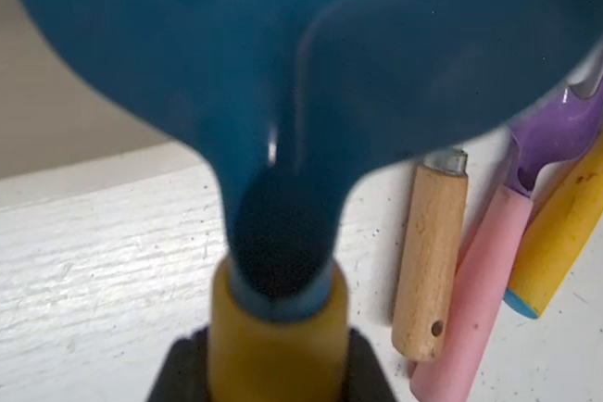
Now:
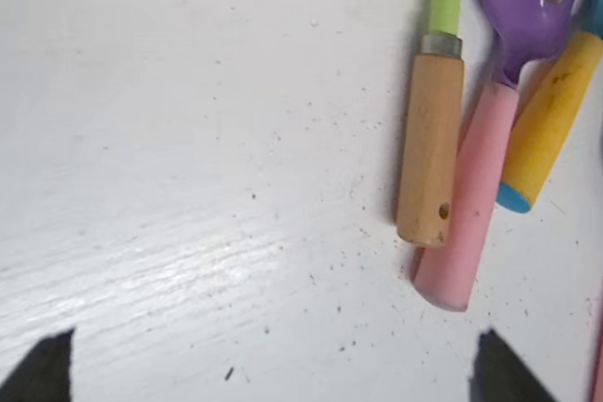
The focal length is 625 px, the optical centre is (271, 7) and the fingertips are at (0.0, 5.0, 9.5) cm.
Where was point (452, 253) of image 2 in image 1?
[446, 365]
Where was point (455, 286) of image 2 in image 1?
[448, 397]
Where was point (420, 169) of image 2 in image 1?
[414, 285]
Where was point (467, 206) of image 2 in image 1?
[465, 319]
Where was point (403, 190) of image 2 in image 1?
[399, 297]
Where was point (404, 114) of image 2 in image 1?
[405, 223]
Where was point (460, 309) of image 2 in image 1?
out of view
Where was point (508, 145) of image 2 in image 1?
[516, 255]
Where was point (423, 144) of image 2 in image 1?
[419, 260]
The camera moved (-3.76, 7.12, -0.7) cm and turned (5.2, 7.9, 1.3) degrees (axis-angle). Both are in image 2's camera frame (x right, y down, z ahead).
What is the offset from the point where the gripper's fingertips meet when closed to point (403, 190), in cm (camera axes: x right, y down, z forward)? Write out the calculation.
Match in image 1: (399, 297)
Lens distortion: small
Corrected for the turn = (399, 297) rotated by (-5.2, -7.9, -1.3) degrees = (322, 360)
Disparity in y = 360 - 190 = 170 px
Pixels from centre = 360 - 7 = 353 px
Depth = (focal length * move down - pixels from centre * move ahead) / disparity = (625 * 7.12 - 353 * (-0.7)) / 170 = (4450 - (-247.1)) / 170 = 4697.1 / 170 = 27.6 cm
Right of the camera: about 5.8 cm
Down from the camera: about 7.6 cm
Offset = (right, down, depth) - fingertips = (5.8, 7.6, 27.6) - (0.0, 5.0, 9.5) = (5.8, 2.6, 18.1) cm
Is that point where the fingertips would close? no
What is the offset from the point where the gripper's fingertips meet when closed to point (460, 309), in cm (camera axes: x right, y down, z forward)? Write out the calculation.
Match in image 1: out of view, so can't triangulate
Estimated depth: about 28.5 cm
Right of the camera: about 8.7 cm
Down from the camera: about 12.9 cm
Offset = (right, down, depth) - fingertips = (8.7, 12.9, 28.5) - (0.0, 5.0, 9.5) = (8.7, 7.9, 19.0) cm
Is that point where the fingertips would close? no
